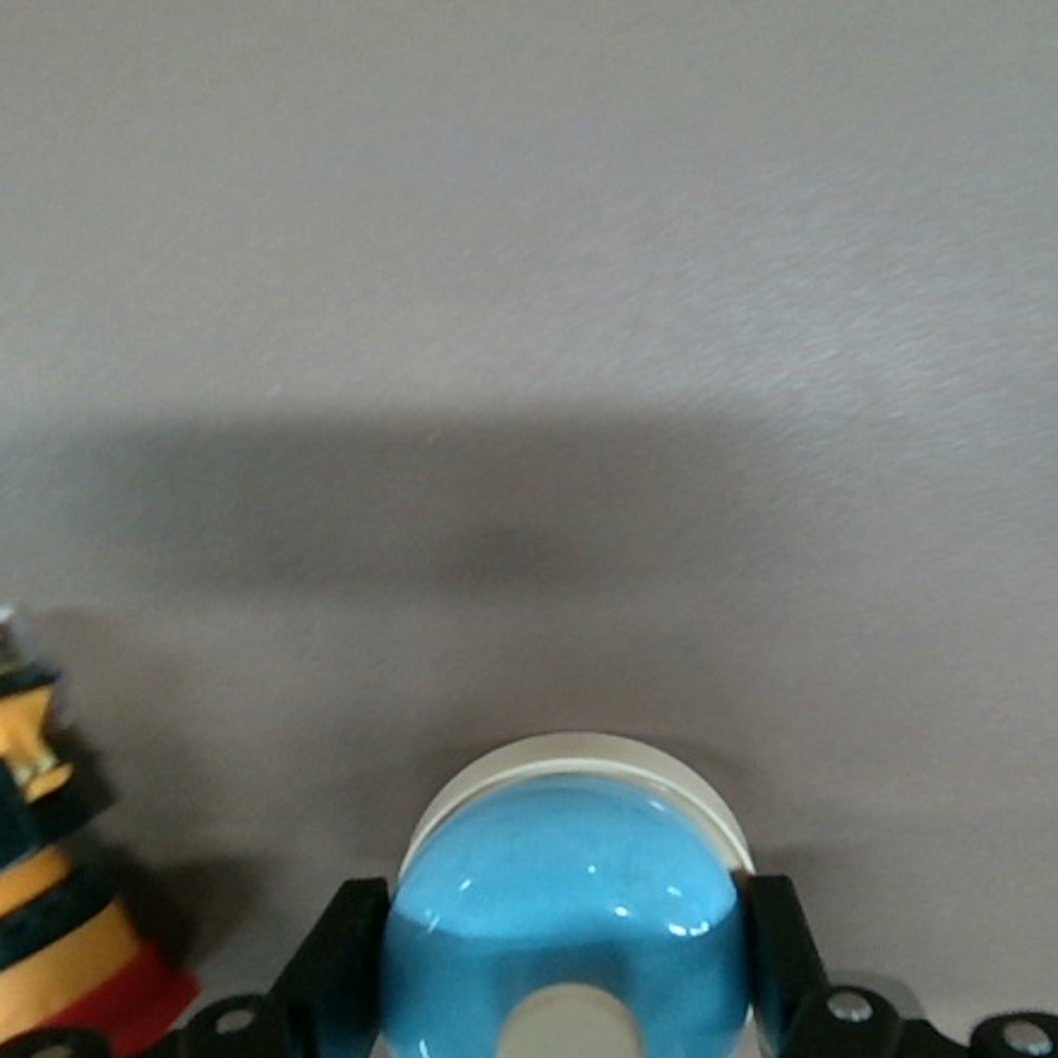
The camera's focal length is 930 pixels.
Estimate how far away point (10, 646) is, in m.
0.154
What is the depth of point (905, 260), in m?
0.147
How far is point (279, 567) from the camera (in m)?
0.154
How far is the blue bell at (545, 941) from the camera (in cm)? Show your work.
True span ≈ 5.4 cm
Opposite edges: (386, 939), (748, 945)
Apparent span = √((748 - 386)² + (945 - 939)²) = 362 px
Depth = focal length · true span / apparent span = 930 · 5.4 / 362 = 13.9 cm
